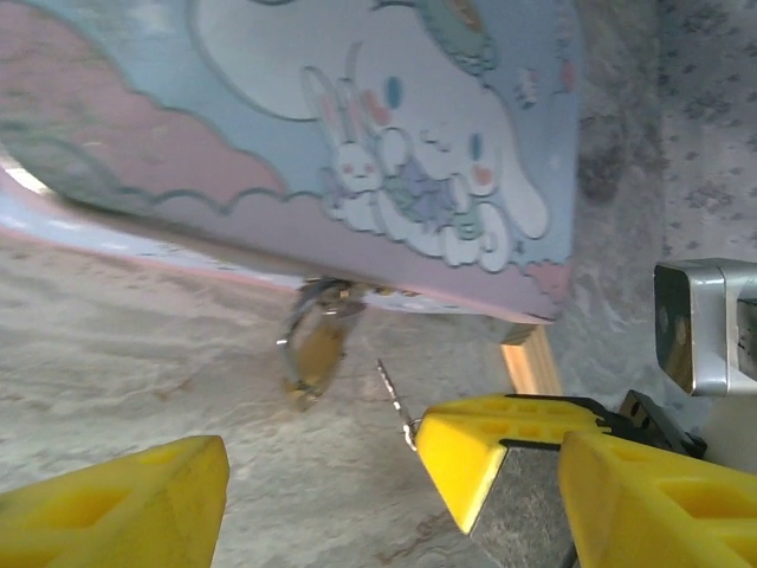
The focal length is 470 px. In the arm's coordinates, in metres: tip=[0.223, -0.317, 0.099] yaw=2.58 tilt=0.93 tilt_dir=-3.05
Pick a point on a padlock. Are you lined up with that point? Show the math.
Padlock: at (314, 349)
Going straight down, the gripper lands at: (201, 403)
Gap right in the image ≈ 0.029 m
Gap up in the image ≈ 0.018 m
Image right, in the arm's axes = (cos(yaw), sin(yaw)) = (cos(2.58), sin(2.58)) = (-0.846, 0.533)
Image up, in the arm's axes = (-sin(yaw), cos(yaw)) = (-0.533, -0.846)
Move = gap right × image right + gap up × image up = 0.029 × (-0.846, 0.533) + 0.018 × (-0.533, -0.846) = (-0.034, 0.000) m
New position = tip + move = (0.223, -0.317) + (-0.034, 0.000) = (0.189, -0.317) m
Length of the move = √((-0.034)² + 0.000²) = 0.034 m
Lined up (within 0.02 m)? 0.034 ≥ 0.02, so no
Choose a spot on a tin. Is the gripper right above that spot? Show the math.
Tin: at (355, 142)
Going straight down, the gripper lands at: (201, 403)
Gap right in the image ≈ -0.001 m
Gap up in the image ≈ 0.068 m
Image right, in the arm's axes = (cos(yaw), sin(yaw)) = (cos(2.58), sin(2.58)) = (-0.846, 0.533)
Image up, in the arm's axes = (-sin(yaw), cos(yaw)) = (-0.533, -0.846)
Move = gap right × image right + gap up × image up = -0.001 × (-0.846, 0.533) + 0.068 × (-0.533, -0.846) = (-0.035, -0.058) m
New position = tip + move = (0.223, -0.317) + (-0.035, -0.058) = (0.188, -0.375) m
Length of the move = √((-0.035)² + (-0.058)²) = 0.068 m
Lined up (within 0.02 m)? 0.068 ≥ 0.02, so no
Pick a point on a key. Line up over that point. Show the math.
Key: at (394, 397)
Going straight down, the gripper lands at: (201, 403)
Gap right in the image ≈ 0.091 m
Gap up in the image ≈ -0.008 m
Image right, in the arm's axes = (cos(yaw), sin(yaw)) = (cos(2.58), sin(2.58)) = (-0.846, 0.533)
Image up, in the arm's axes = (-sin(yaw), cos(yaw)) = (-0.533, -0.846)
Move = gap right × image right + gap up × image up = 0.091 × (-0.846, 0.533) + (-0.008) × (-0.533, -0.846) = (-0.073, 0.055) m
New position = tip + move = (0.223, -0.317) + (-0.073, 0.055) = (0.150, -0.262) m
Length of the move = √((-0.073)² + 0.055²) = 0.091 m
Lined up already (within 0.02 m)? 0.091 ≥ 0.02, so no
